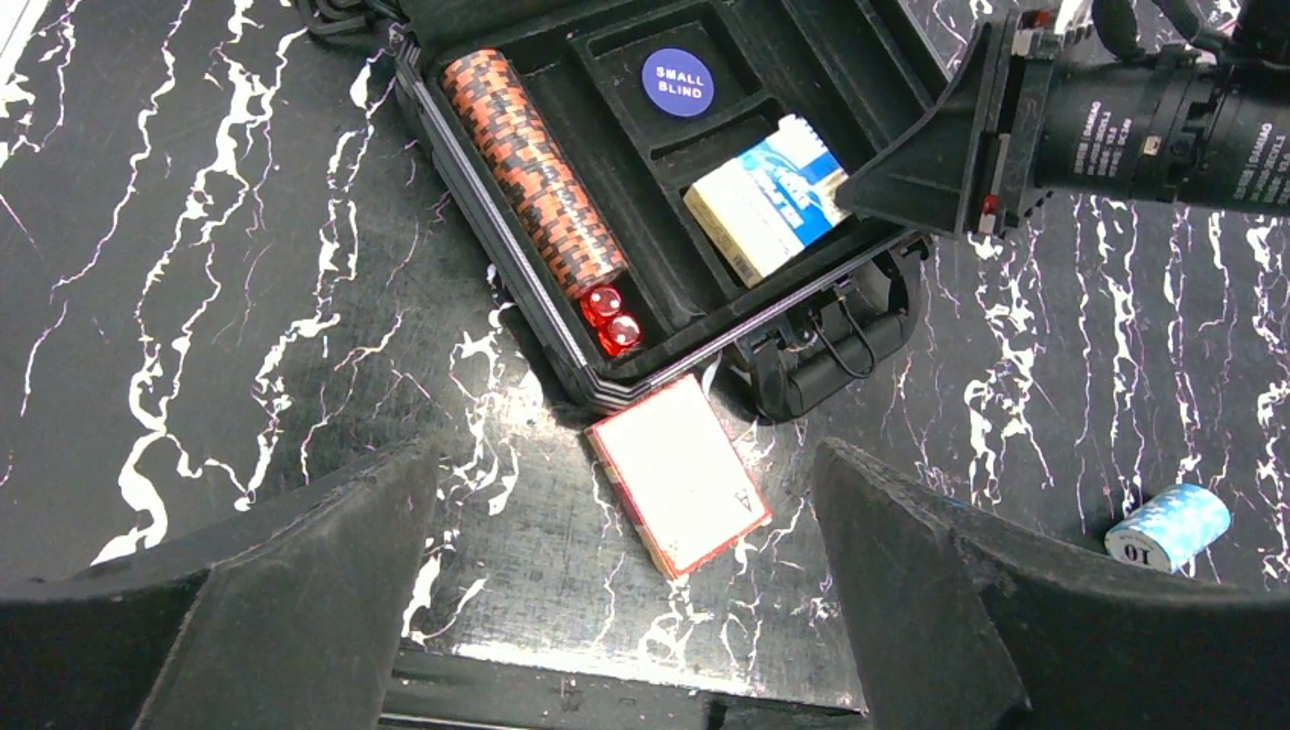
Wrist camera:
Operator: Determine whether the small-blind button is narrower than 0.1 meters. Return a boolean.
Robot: true
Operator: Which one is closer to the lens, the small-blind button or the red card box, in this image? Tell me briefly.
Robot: The red card box.
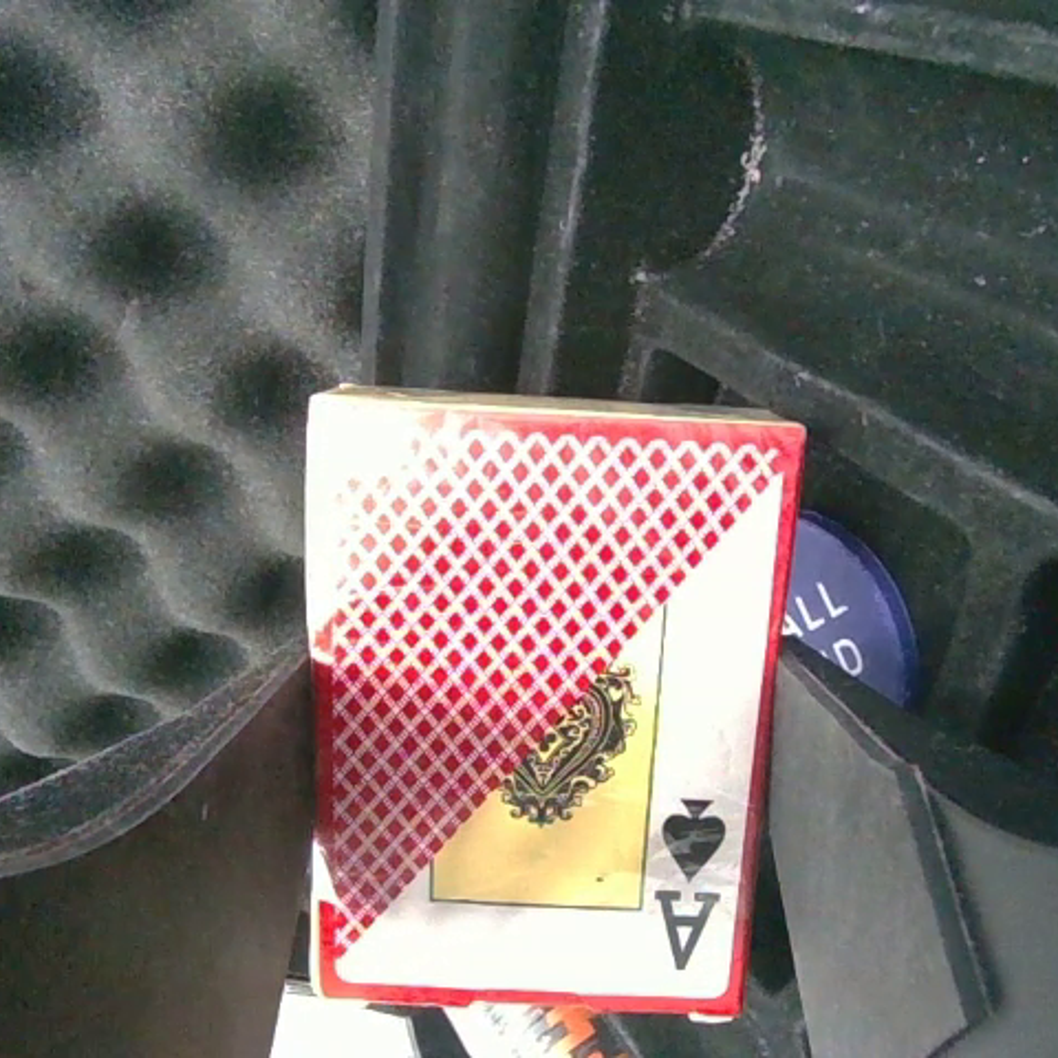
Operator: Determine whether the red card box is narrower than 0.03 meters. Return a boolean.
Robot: false
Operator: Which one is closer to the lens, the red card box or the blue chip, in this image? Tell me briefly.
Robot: The red card box.
